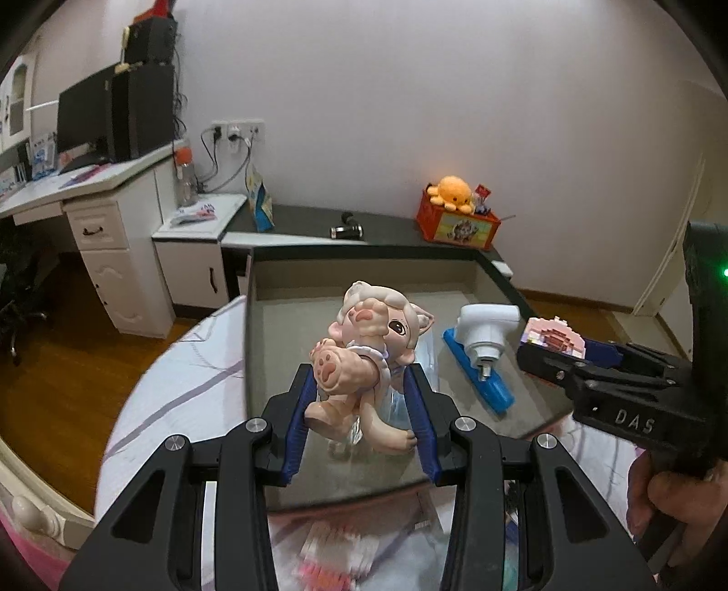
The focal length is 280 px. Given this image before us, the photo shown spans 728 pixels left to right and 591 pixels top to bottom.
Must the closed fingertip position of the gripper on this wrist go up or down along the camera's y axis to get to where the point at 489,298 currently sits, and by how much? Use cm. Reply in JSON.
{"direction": "up", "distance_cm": 3.6}

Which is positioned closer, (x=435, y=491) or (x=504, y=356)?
(x=435, y=491)

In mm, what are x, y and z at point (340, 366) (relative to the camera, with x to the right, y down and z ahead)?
(-5, 21, 87)

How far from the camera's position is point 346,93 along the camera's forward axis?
901 mm

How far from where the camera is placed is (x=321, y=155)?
1075 mm

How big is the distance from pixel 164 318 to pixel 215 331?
1.031m

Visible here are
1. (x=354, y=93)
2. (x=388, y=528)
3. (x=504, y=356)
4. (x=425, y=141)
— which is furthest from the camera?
(x=425, y=141)

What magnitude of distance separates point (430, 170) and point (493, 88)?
0.520 meters

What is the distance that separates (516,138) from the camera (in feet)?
3.326

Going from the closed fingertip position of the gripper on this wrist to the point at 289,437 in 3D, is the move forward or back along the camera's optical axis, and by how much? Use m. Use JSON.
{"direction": "back", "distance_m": 0.057}

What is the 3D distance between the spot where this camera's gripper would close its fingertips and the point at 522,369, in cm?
10.5

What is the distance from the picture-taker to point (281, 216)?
1.108 metres

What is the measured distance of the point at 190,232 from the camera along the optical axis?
2.861 feet

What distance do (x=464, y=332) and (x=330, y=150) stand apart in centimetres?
107.3

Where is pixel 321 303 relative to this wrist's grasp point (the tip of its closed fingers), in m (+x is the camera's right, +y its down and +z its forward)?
(-0.037, -0.030, 0.167)

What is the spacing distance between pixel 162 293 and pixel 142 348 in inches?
10.56

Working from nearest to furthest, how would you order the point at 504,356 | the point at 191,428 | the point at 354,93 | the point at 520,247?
the point at 191,428 < the point at 504,356 < the point at 354,93 < the point at 520,247

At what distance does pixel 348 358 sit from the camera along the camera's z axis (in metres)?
0.089

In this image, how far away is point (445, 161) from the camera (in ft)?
3.648

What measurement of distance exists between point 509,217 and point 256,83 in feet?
4.527

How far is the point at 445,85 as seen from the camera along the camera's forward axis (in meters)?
0.874

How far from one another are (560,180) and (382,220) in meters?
1.054

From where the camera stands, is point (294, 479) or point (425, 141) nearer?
point (294, 479)

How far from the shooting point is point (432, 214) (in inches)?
43.17

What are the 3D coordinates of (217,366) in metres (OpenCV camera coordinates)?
(-0.123, 0.059, 0.219)

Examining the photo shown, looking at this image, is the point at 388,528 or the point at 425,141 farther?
the point at 425,141

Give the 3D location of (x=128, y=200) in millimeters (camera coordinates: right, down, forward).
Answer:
(-752, -325, 652)
